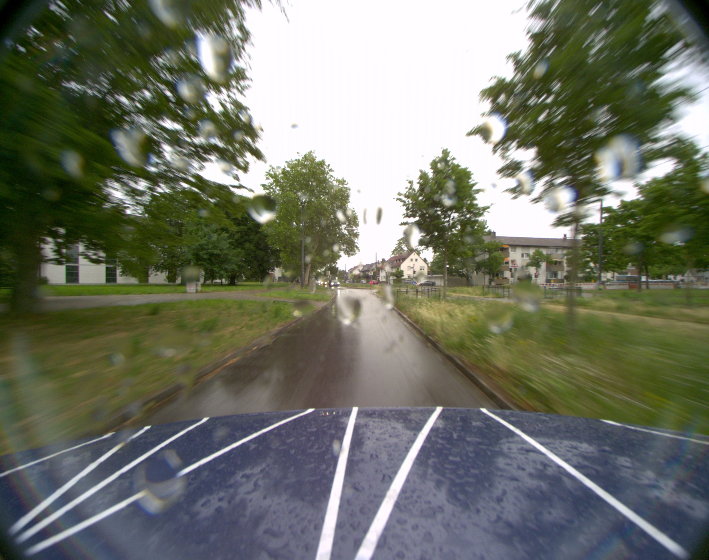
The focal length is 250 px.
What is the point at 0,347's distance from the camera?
430 centimetres

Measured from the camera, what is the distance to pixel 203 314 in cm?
922

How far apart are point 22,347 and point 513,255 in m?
63.1

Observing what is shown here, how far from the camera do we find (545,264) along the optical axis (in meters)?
54.7

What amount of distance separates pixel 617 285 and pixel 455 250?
42.7 metres

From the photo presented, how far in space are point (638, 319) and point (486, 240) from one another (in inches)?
1533

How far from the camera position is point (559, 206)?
5.10 m

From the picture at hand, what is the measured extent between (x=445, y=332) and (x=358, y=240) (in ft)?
121

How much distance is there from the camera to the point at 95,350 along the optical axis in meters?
4.75

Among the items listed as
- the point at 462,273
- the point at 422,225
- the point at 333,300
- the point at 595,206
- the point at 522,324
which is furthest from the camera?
the point at 462,273

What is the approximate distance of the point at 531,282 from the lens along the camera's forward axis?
168ft

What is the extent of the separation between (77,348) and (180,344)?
1.62 metres

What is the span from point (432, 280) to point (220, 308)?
4698cm

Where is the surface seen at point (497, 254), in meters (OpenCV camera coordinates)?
(24.36, -4.93, 42.95)

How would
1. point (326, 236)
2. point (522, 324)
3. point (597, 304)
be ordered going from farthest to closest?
point (326, 236) > point (597, 304) > point (522, 324)

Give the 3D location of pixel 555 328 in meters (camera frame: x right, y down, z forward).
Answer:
(4.43, 1.02, 5.54)

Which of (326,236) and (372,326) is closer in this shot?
(372,326)

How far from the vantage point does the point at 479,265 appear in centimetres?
4723

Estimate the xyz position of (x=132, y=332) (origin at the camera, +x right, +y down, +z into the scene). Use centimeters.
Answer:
(-541, 120, 603)

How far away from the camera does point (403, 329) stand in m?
8.19

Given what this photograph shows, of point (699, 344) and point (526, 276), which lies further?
point (526, 276)

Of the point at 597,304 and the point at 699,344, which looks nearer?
the point at 699,344

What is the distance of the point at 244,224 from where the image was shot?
3598 centimetres
